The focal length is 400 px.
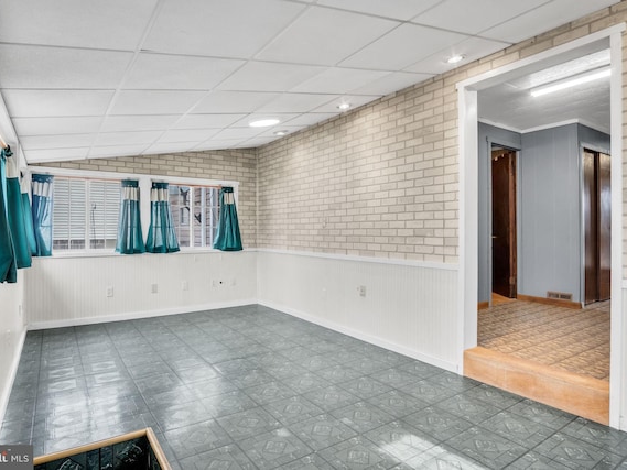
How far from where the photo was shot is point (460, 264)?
3.62m

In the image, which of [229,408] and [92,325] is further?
[92,325]

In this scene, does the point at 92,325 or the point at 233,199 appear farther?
the point at 233,199

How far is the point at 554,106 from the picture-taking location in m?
5.02

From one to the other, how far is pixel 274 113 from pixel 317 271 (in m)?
2.22

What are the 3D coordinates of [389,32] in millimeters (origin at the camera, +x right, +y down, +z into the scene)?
(511, -1365, 2704)

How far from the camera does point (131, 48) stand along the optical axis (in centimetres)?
230

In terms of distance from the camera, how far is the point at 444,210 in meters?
3.76

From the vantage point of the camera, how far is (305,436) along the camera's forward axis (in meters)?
2.58

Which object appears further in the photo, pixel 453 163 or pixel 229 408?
pixel 453 163

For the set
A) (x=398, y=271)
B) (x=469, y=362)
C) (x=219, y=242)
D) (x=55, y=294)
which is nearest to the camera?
(x=469, y=362)

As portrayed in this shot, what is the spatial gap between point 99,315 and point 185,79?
411cm

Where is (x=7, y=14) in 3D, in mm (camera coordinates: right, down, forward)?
(-1357, -976, 1763)

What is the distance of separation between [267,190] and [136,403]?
4.37m

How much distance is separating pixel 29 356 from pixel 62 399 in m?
1.41

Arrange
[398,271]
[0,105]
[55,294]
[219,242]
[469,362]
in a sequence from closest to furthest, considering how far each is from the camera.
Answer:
1. [0,105]
2. [469,362]
3. [398,271]
4. [55,294]
5. [219,242]

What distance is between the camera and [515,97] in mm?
4664

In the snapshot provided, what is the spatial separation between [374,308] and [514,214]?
10.8ft

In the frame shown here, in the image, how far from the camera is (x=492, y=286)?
6419 mm

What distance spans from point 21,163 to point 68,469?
4095mm

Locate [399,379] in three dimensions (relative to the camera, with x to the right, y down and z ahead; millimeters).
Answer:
(754, 1267, 3527)

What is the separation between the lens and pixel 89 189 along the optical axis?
5.75 metres

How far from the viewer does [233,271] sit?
6.85m
